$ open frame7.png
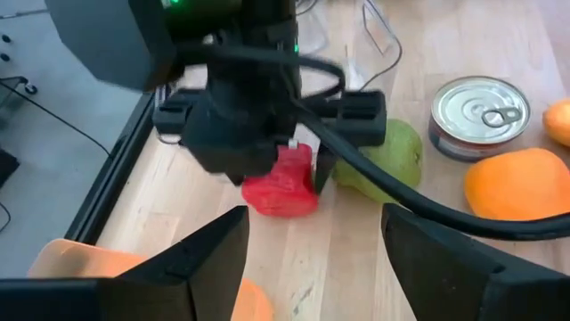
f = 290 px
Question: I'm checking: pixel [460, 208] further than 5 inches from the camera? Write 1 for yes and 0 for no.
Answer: 1

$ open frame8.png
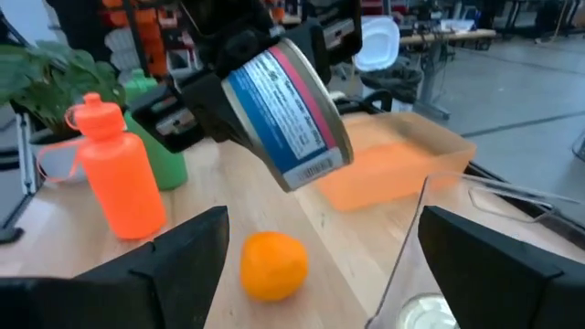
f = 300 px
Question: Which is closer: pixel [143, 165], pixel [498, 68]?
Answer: pixel [143, 165]

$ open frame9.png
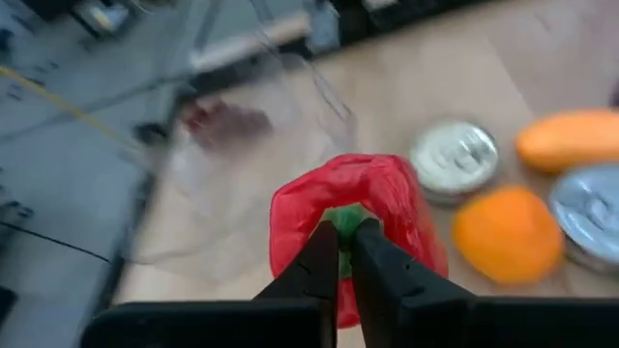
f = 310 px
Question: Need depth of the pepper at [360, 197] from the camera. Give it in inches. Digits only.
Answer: 4.9

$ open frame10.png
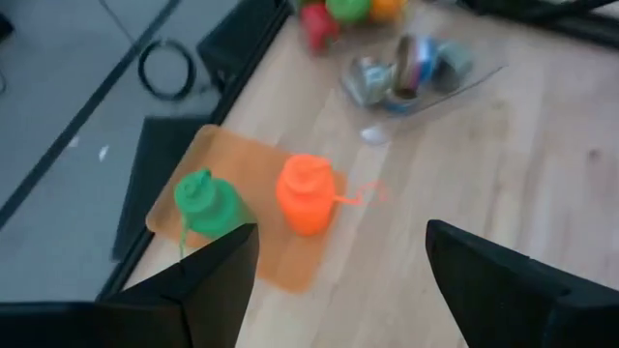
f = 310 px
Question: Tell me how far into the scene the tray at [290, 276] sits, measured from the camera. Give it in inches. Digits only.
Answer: 18.5

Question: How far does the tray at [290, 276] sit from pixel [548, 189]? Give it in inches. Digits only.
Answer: 17.6

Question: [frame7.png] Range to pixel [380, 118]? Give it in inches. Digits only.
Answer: 7.7

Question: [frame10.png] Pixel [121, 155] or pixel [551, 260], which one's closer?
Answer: pixel [551, 260]

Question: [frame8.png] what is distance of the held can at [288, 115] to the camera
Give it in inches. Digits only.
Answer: 5.6

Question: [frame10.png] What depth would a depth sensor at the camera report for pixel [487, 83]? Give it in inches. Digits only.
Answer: 23.3

